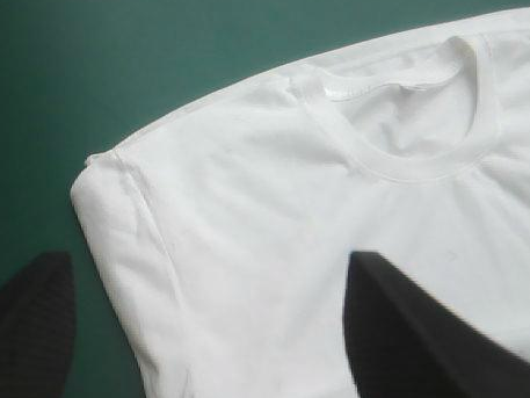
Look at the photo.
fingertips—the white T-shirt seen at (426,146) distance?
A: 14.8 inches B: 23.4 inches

A

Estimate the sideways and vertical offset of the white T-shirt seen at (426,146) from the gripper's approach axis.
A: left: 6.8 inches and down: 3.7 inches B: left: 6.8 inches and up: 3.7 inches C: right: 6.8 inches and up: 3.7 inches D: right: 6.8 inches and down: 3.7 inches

D

